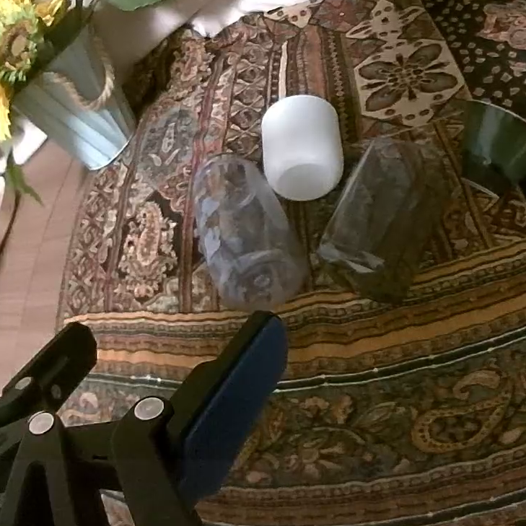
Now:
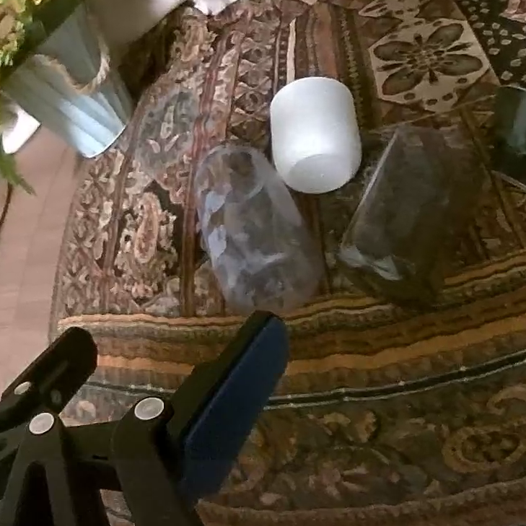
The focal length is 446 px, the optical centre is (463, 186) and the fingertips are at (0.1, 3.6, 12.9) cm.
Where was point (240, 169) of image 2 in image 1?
[234, 180]
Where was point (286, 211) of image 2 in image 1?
[276, 218]
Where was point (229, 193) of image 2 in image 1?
[224, 201]
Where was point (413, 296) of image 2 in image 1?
[387, 292]
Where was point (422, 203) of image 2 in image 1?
[396, 209]
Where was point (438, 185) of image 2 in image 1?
[409, 192]
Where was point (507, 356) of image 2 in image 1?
[471, 346]
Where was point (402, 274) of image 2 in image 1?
[376, 271]
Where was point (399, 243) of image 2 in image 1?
[375, 245]
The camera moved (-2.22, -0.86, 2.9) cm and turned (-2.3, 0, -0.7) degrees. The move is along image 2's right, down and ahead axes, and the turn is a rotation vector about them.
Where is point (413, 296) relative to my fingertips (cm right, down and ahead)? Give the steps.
Same point in image 1: (387, 292)
Lens distortion: too large to triangulate
Estimated depth ~ 25.0 cm
Right of the camera ~ -2.9 cm
Down from the camera ~ 6.4 cm
From the fingertips = (right, down, depth) - fingertips = (-2.9, 6.4, 25.0) - (0.1, 3.6, 12.9) = (-3.0, 2.8, 12.1) cm
Between the fingers? no
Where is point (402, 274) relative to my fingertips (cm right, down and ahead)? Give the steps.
Same point in image 1: (376, 271)
Lens distortion: too large to triangulate
Estimated depth ~ 22.7 cm
Right of the camera ~ -3.2 cm
Down from the camera ~ 4.6 cm
From the fingertips = (right, down, depth) - fingertips = (-3.2, 4.6, 22.7) - (0.1, 3.6, 12.9) = (-3.3, 1.0, 9.8) cm
Between the fingers? no
